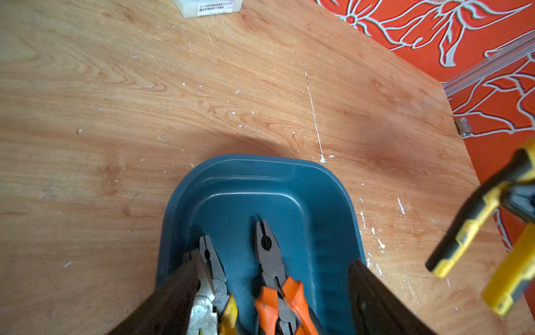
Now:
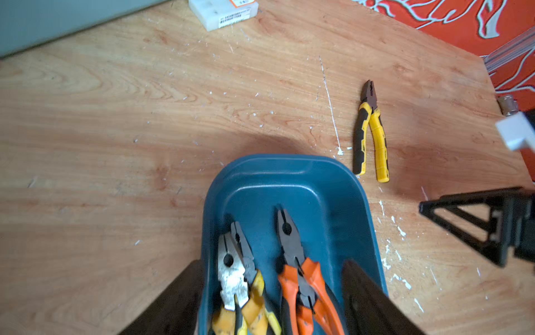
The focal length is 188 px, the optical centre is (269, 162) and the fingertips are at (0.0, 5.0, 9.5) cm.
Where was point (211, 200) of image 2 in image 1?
[175, 209]
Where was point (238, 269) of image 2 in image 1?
[206, 296]
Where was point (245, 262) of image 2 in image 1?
[215, 286]
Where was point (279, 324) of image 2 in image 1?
out of view
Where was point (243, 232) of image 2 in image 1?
[214, 248]
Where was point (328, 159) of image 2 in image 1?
[315, 164]
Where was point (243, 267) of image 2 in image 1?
[212, 293]
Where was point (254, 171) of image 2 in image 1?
[230, 176]
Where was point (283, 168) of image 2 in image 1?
[263, 174]
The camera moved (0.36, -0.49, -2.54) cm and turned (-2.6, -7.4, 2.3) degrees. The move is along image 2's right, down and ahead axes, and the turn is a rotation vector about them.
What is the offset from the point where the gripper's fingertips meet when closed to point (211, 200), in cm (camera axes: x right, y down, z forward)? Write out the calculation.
Match in image 1: (175, 209)
Lens distortion: small
Corrected for the turn = (175, 209) rotated by (2.6, 7.4, -2.3) degrees = (206, 201)
Parallax in x = 206 - 211 = -5 px, too small to triangulate
Estimated depth ≈ 15.3 cm
Right of the camera ≈ -4.8 cm
Down from the camera ≈ 2.9 cm
Offset = (right, down, depth) - fingertips = (-4.8, 2.9, 15.3) - (0.0, 5.0, 9.5) = (-4.8, -2.1, 5.8) cm
Would the fingertips close on that exact spot? no
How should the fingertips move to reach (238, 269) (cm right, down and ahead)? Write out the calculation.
Match in image 1: (206, 296)
Lens distortion: small
Corrected for the turn = (206, 296) rotated by (2.6, 7.4, -2.3) degrees = (238, 281)
Parallax in y = 281 - 269 = 12 px
Pixels from centre = 281 - 162 = 119 px
Depth = (focal length · move down - pixels from centre · move ahead) / parallax = (188 · (-0.49) - 119 · (-2.54)) / 12 = (-92.12 - (-302.26)) / 12 = 210.14 / 12 = 17.5 cm
Right of the camera ≈ -2.9 cm
Down from the camera ≈ 9.3 cm
Offset = (right, down, depth) - fingertips = (-2.9, 9.3, 17.5) - (0.0, 5.0, 9.5) = (-2.9, 4.3, 8.0) cm
Would the fingertips close on that exact spot? no
